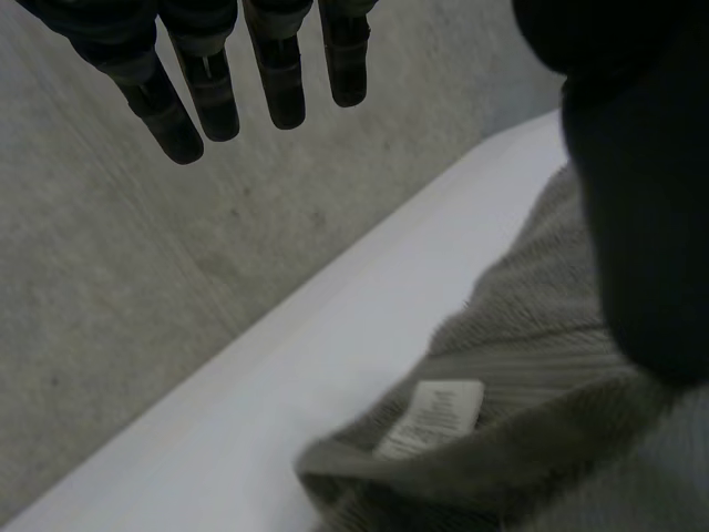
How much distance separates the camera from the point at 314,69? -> That's 72.8 centimeters.
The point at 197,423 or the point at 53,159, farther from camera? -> The point at 53,159 is more distant.
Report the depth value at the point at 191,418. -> The camera is 45.1 centimeters from the point at 191,418.
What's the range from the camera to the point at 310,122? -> I'd estimate 71.9 centimeters.
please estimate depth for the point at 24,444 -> Looks like 50.3 centimeters.
